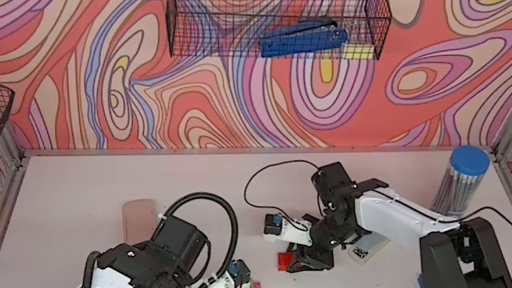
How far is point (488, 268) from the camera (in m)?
0.621
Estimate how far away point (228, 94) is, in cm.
115.5
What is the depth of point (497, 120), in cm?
120.5
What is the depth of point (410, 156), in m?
1.253
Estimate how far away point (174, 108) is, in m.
1.177
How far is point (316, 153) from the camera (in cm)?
126.3
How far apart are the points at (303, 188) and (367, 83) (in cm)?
36.0
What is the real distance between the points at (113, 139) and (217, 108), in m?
0.269
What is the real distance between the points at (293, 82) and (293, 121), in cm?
10.7
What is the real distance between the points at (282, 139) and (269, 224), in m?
0.382
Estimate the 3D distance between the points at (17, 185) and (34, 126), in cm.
14.5
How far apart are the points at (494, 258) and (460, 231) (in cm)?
5.1
